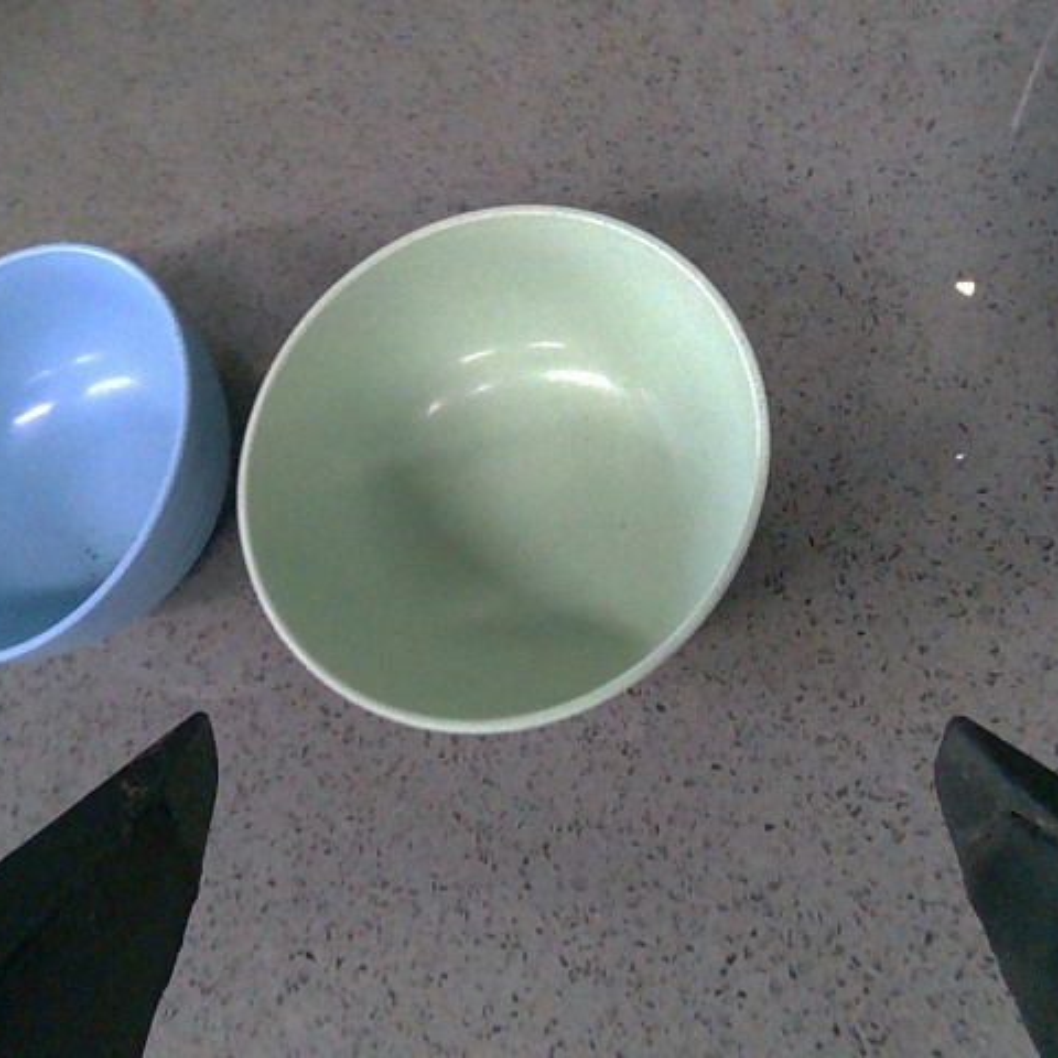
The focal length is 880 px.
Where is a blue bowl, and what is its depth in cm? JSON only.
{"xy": [34, 472], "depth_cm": 31.4}
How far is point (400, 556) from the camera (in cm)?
26.7
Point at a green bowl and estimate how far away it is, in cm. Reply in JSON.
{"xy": [510, 441], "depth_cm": 26.4}
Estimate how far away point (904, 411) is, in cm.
23.6
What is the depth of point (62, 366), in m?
0.310
